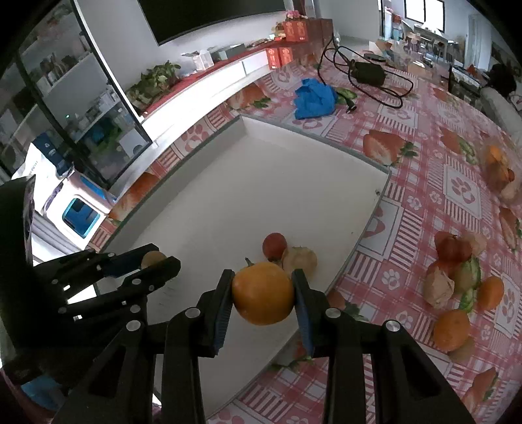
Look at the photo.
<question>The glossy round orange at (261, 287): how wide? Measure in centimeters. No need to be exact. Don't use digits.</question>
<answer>Three centimetres.</answer>
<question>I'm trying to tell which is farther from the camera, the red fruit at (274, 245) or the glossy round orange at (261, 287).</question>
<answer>The red fruit.</answer>
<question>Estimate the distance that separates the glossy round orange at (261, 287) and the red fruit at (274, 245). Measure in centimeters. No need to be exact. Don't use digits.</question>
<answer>Seven centimetres.</answer>
